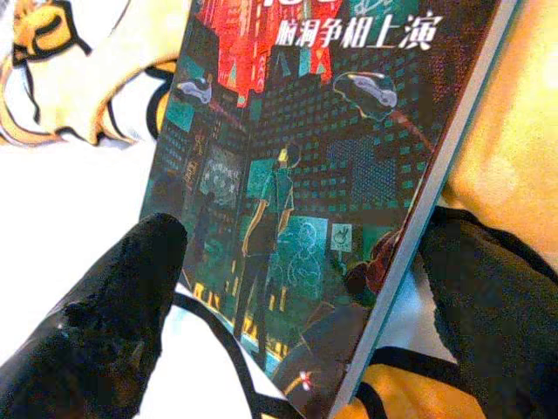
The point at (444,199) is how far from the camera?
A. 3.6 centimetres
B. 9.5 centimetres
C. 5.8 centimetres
B.
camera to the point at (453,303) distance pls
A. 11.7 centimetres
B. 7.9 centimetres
B.
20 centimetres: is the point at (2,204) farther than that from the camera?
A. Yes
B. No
A.
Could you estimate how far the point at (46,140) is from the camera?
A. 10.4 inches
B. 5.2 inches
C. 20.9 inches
A.
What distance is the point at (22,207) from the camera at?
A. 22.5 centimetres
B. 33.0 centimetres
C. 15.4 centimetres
B.
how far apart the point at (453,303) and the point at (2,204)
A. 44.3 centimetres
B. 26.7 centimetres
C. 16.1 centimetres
A.
